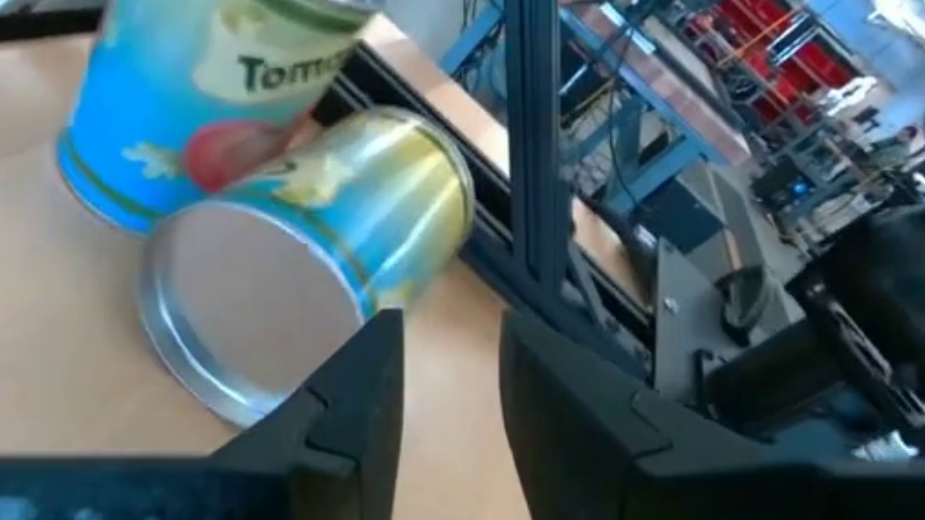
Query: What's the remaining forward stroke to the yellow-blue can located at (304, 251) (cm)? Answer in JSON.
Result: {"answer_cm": 3}
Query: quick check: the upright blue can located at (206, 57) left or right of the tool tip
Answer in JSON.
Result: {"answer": "left"}
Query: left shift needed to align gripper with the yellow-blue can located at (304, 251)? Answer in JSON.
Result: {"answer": true}
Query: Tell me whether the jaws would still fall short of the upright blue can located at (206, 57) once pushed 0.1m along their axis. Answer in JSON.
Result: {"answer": false}
